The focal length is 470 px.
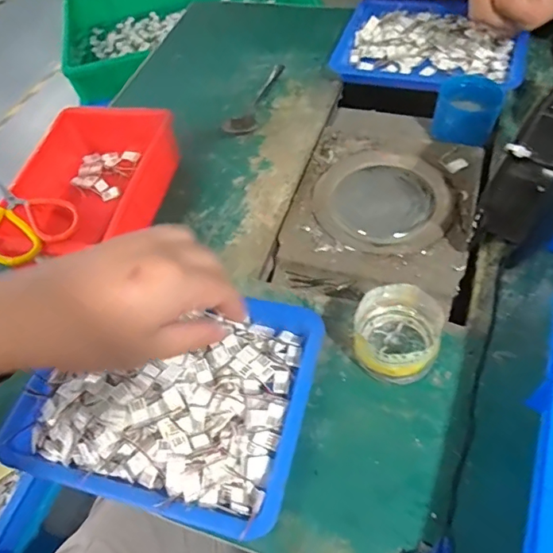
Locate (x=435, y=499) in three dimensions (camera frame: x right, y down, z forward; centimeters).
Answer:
(10.8, 15.1, 31.7)

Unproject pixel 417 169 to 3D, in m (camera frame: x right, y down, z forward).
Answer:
(0.145, -0.110, 0.491)

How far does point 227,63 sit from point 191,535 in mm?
577

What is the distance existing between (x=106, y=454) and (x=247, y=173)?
31.4cm

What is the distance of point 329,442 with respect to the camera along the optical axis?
1.137ft

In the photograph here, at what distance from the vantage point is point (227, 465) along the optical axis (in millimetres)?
324

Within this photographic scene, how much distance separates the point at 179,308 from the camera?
264 millimetres

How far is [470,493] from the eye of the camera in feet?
1.04

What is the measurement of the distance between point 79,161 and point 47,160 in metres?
0.04

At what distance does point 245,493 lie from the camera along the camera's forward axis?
31.9cm

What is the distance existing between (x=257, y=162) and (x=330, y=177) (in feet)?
0.28

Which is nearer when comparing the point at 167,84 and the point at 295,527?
the point at 295,527

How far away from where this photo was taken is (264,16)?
0.69 meters

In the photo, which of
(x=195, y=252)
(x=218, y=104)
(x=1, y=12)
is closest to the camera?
(x=195, y=252)

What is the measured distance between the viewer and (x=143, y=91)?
61.1cm

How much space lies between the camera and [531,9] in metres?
0.46

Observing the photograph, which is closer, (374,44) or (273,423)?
(273,423)

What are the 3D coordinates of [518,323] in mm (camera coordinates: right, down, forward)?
(195, 38, 382)

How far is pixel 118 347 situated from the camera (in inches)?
10.12

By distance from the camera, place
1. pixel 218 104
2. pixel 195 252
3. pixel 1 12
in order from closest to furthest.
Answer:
pixel 195 252 < pixel 218 104 < pixel 1 12

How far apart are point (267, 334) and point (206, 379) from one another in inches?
2.55

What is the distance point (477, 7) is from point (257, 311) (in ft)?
1.25

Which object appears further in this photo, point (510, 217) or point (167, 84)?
point (167, 84)
